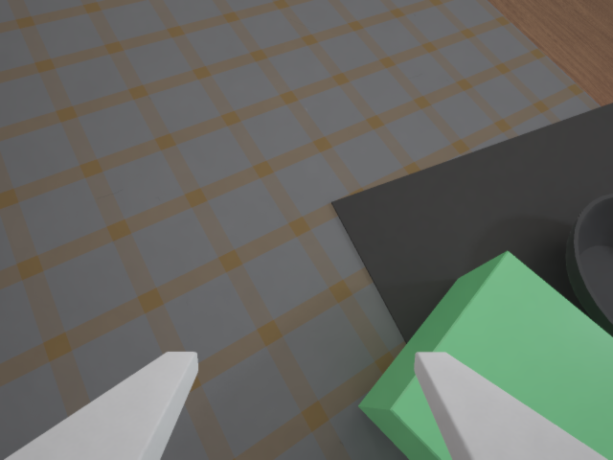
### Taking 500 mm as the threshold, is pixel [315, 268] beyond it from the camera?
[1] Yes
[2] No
[2] No

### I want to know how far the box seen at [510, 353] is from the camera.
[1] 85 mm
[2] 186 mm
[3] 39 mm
[2] 186 mm

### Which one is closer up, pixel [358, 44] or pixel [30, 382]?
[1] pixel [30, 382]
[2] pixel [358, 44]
[1] pixel [30, 382]

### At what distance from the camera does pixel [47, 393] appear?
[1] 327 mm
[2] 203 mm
[2] 203 mm

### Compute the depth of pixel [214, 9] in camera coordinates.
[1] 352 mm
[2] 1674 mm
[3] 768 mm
[1] 352 mm

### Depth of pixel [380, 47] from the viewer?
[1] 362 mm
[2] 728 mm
[1] 362 mm

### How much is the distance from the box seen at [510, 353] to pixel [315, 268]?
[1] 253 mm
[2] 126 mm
[2] 126 mm

